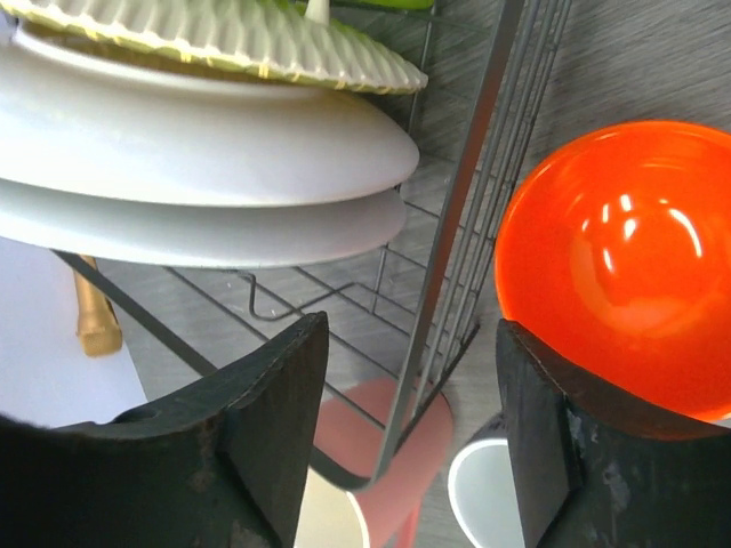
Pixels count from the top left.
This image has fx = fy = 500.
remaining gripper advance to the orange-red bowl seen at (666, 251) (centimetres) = 5.2
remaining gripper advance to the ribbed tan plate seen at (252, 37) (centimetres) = 6.7
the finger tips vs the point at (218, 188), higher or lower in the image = lower
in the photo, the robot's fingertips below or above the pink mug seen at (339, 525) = above
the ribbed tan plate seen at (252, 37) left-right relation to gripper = left
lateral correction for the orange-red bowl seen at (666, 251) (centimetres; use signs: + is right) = 10.3
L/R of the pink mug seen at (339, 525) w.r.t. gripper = left
